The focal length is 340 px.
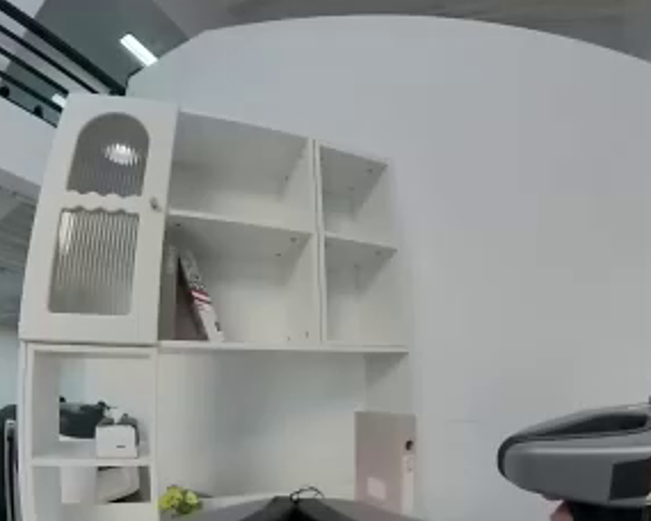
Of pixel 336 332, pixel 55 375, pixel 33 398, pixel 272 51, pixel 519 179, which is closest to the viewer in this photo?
pixel 33 398

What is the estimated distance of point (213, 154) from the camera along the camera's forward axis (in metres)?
1.050

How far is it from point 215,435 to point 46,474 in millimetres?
841

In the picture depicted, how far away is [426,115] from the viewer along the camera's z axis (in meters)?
1.173

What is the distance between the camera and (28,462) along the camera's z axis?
1.523 ft

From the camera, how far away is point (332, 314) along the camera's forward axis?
118.1 centimetres

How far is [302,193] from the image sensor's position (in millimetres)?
1050

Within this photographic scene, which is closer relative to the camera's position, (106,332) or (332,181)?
(106,332)

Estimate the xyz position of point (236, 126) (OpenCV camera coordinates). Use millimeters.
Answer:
(-243, -385, 958)

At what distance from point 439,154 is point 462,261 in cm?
37.0

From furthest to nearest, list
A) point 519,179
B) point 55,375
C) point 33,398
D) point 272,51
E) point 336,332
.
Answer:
point 272,51 → point 336,332 → point 519,179 → point 55,375 → point 33,398

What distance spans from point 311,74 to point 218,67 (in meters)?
0.820

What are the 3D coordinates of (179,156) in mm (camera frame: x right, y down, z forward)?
(-447, -340, 1032)

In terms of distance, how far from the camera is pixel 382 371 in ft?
3.502

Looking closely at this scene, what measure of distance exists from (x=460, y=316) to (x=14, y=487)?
1.811 meters

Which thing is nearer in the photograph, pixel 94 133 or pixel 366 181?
pixel 94 133

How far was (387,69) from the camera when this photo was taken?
1.353 metres

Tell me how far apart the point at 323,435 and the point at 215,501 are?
47.2cm

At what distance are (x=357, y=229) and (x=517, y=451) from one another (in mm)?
1138

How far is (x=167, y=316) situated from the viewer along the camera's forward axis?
0.761 metres

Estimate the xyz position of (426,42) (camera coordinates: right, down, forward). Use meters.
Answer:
(0.404, -0.875, 1.309)

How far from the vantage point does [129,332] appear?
0.642 metres

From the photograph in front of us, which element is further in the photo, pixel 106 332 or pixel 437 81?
pixel 437 81
